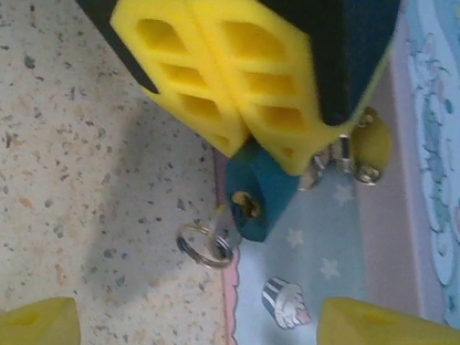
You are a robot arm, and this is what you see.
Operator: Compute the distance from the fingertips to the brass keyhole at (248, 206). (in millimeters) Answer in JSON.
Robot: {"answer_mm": 31}
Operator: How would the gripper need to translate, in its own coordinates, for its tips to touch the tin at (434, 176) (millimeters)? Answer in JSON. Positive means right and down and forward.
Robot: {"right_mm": 73, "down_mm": -9, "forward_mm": 48}
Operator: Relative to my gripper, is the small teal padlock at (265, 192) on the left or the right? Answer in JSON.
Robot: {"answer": "right"}
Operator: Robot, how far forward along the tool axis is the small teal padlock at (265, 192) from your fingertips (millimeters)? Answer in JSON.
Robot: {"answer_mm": 23}
